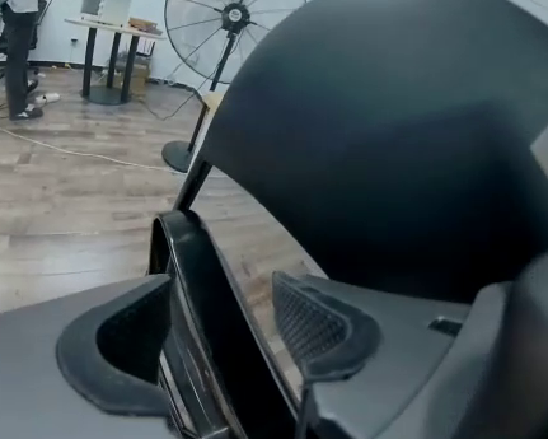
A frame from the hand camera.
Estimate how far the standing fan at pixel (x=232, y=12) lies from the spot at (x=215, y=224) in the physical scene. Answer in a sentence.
The distance is about 1.23 m.

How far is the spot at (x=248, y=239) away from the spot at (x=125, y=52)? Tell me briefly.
About 2.75 m.

